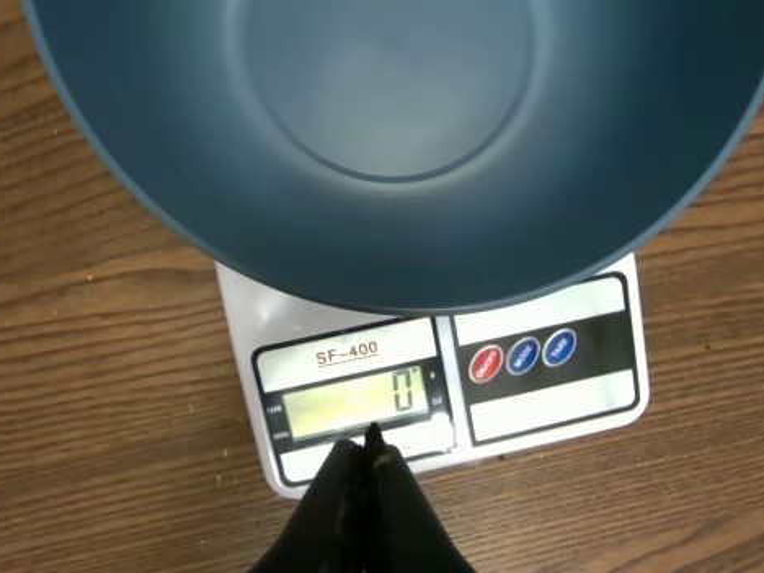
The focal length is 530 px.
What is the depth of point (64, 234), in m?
0.206
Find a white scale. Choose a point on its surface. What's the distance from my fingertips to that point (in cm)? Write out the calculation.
Where the fingertips would meet: at (367, 468), depth ≈ 9.5 cm
White scale: at (485, 384), depth ≈ 20.0 cm
Forward = object depth - fingertip depth = 20.0 - 9.5 = 10.5 cm
Right of the fingertips ≈ 4.4 cm
Down from the fingertips ≈ 0.5 cm
Straight-line distance = √(forward² + right² + down²) = √(10.5² + 4.4² + 0.5²) = 11.4 cm
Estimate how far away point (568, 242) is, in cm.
13.1
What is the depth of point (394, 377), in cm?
19.7
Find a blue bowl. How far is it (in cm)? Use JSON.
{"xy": [415, 146], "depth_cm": 18.1}
